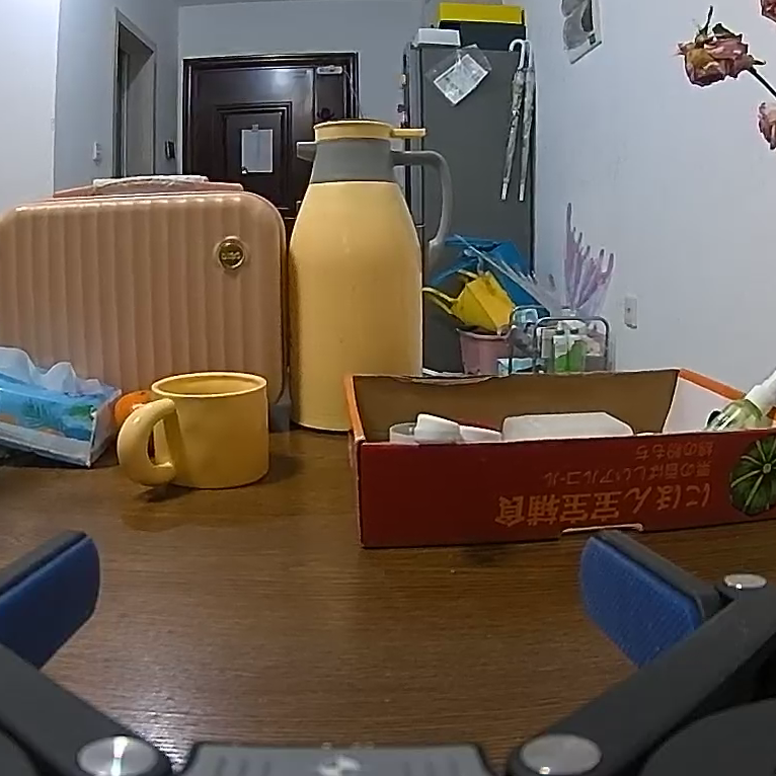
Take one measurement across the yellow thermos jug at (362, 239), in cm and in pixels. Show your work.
Actual size ≈ 31.2 cm
Edges: (347, 430), (373, 119)
Size in the image = √((373 − 347)² + (430 − 119)²) = 312 px
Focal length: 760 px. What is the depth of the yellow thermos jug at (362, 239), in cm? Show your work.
Depth = focal length × actual size / size in the image = 760 × 31.2 / 312 = 76.0 cm
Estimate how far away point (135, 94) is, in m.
4.177
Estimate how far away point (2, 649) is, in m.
0.075
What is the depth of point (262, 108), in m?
4.859
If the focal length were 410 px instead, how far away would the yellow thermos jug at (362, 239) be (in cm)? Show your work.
Depth = focal length × actual size / size in the image = 410 × 31.2 / 312 = 41.0 cm
